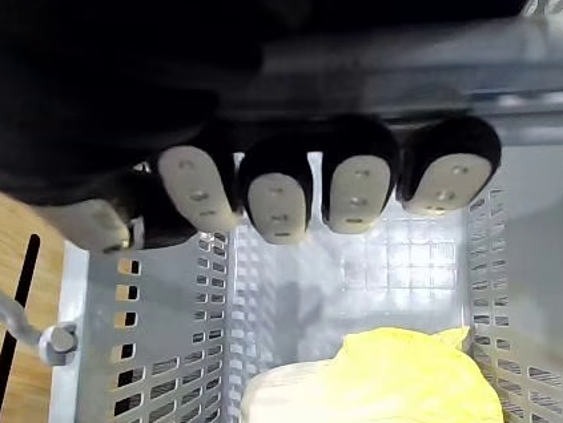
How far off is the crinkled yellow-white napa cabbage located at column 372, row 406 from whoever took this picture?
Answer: 28.0cm
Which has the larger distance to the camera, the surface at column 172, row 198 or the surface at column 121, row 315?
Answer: the surface at column 121, row 315
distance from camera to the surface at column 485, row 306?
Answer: 30.4cm
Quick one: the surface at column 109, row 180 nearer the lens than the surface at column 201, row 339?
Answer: yes
